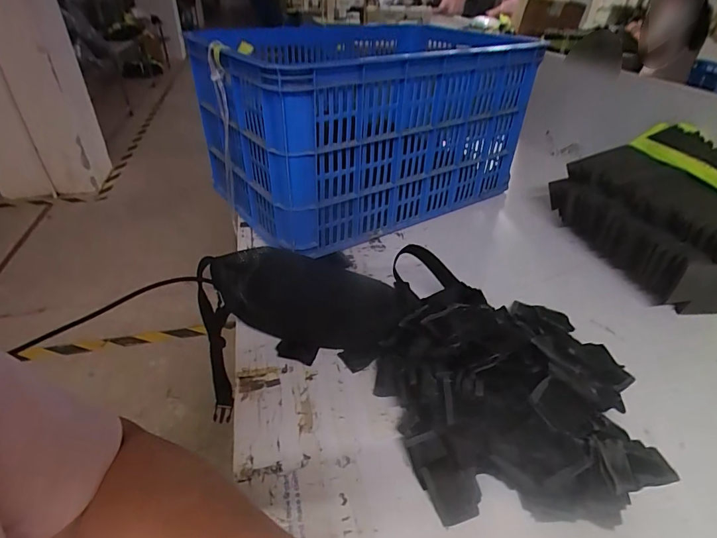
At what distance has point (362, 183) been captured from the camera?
0.730 meters

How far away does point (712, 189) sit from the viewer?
23.98 inches

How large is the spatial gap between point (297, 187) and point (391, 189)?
0.189 m

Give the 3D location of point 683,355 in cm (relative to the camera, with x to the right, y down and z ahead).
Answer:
(44.1, 11.7, 56.0)

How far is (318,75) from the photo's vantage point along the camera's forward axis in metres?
0.586

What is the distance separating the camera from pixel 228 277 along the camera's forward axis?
566 mm

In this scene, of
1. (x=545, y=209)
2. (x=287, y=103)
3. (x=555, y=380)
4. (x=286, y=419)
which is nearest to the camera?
(x=555, y=380)

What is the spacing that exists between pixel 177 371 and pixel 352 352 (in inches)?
52.29

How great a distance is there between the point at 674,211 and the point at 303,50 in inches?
31.16

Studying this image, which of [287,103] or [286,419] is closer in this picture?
[286,419]

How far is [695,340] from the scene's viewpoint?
1.906 ft

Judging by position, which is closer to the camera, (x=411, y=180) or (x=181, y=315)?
(x=411, y=180)

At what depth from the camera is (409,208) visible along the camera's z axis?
0.821m

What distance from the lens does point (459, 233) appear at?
0.902 meters

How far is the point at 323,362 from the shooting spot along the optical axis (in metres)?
0.537

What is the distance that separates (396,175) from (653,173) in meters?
0.419

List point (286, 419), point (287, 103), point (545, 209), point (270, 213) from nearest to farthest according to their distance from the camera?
point (286, 419), point (287, 103), point (270, 213), point (545, 209)

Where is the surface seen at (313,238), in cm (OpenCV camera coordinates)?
(-7.8, -5.3, 71.1)

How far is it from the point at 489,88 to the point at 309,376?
0.607 m

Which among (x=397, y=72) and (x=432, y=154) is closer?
(x=397, y=72)

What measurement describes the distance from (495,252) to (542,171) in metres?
0.444

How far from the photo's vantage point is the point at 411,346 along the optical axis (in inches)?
18.51

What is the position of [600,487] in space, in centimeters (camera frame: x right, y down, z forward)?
(22.4, 20.2, 38.2)
